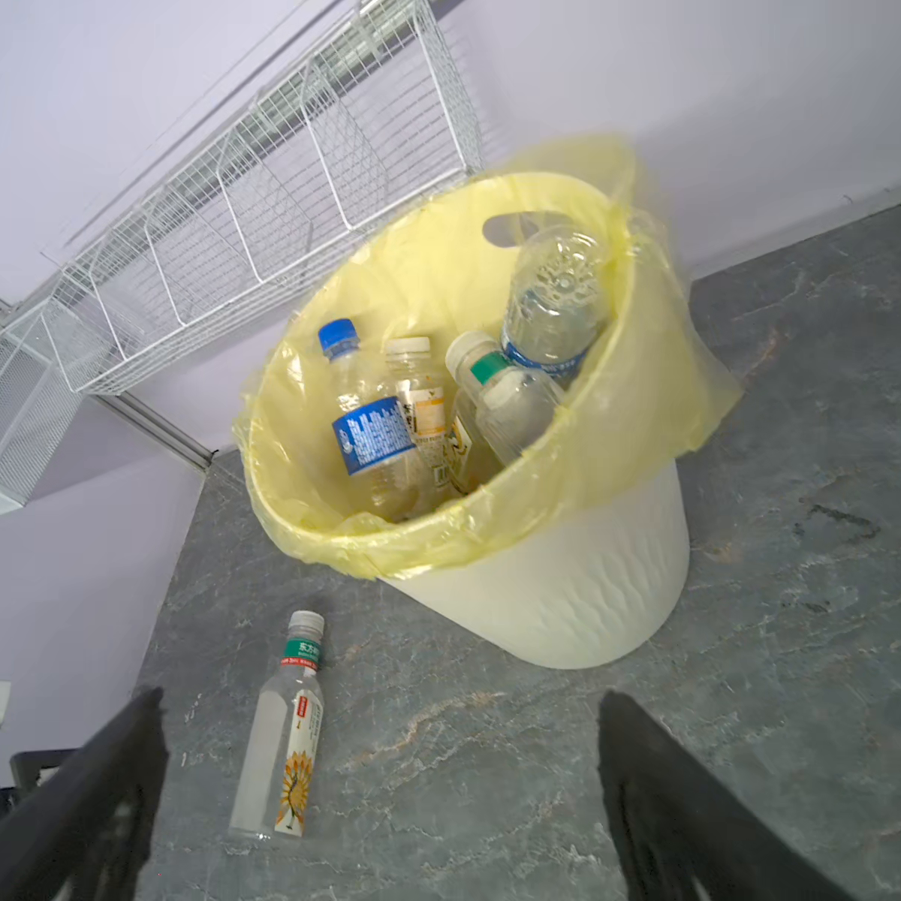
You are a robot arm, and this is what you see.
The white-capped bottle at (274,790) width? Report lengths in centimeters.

7.4

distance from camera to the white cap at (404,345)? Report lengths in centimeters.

43.5

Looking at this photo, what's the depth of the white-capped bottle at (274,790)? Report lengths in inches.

20.2

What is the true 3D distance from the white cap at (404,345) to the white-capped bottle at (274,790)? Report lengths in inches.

17.3

